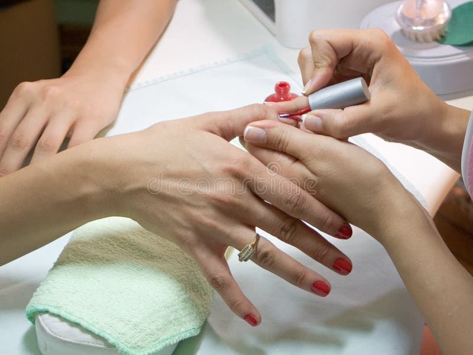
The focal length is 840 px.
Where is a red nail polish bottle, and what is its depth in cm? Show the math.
Position in the image: (281, 93)
Endpoints: (264, 100), (290, 89)
Apparent span = sqrt((290 - 264)^2 + (100 - 89)^2) = 28 px
Physical span ≈ 2.1 cm
Distance from the camera = focal length * physical span / apparent span = 840 * 2.1 / 28 = 63.0 cm
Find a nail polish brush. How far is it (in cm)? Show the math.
Position in the image: (334, 97)
Endpoints: (279, 115), (366, 87)
Apparent span = sqrt((366 - 279)^2 + (115 - 87)^2) = 91 px
Physical span ≈ 5.9 cm
Distance from the camera = focal length * physical span / apparent span = 840 * 5.9 / 91 = 54.5 cm
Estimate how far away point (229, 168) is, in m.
0.531
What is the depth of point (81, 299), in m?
0.497
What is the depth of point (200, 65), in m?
0.716
